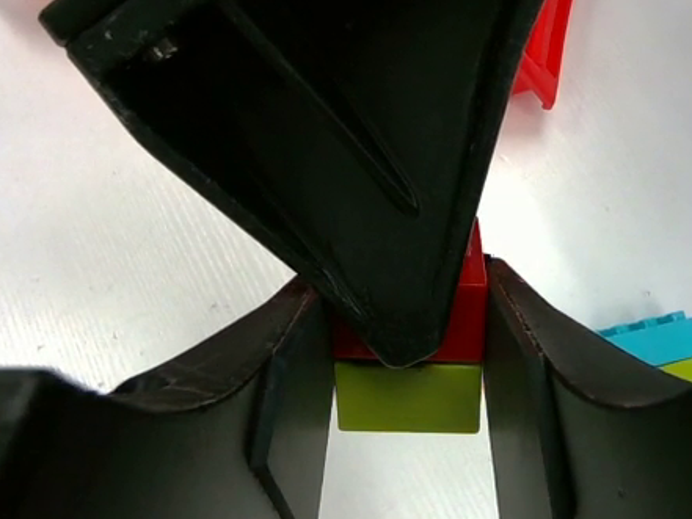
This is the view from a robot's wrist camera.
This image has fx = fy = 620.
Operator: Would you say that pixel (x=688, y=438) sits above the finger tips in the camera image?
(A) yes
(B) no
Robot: B
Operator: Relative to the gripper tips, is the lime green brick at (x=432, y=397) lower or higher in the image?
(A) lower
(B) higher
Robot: A
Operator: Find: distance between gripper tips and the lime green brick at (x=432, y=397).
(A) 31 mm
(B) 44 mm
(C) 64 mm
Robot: A
